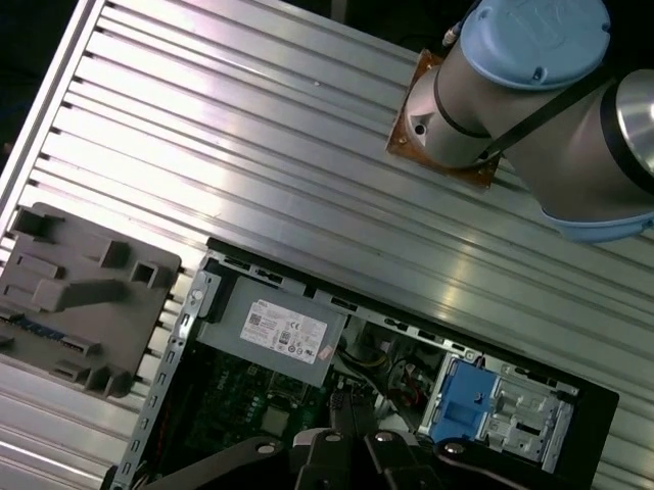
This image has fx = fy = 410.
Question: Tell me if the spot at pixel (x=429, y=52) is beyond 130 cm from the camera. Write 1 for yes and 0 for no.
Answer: 0

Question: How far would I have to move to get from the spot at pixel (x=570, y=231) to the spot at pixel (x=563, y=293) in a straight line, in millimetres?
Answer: 219 mm

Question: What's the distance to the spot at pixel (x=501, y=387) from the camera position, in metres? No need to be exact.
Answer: 0.40 m

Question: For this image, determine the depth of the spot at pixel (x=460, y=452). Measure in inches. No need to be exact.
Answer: 4 in

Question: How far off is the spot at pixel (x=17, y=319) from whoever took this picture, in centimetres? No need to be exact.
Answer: 54 cm

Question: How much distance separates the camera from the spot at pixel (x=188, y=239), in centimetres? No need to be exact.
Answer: 57 cm

